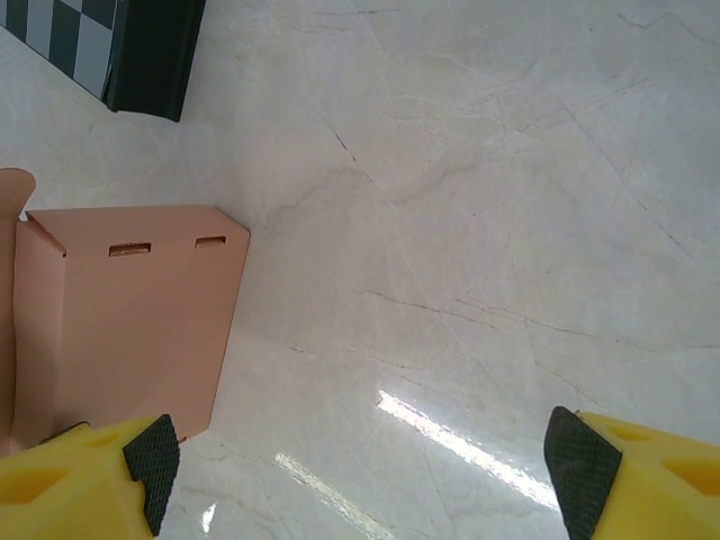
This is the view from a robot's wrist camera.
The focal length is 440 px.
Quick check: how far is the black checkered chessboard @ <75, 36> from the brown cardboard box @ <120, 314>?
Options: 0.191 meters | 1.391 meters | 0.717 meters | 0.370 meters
0.191 meters
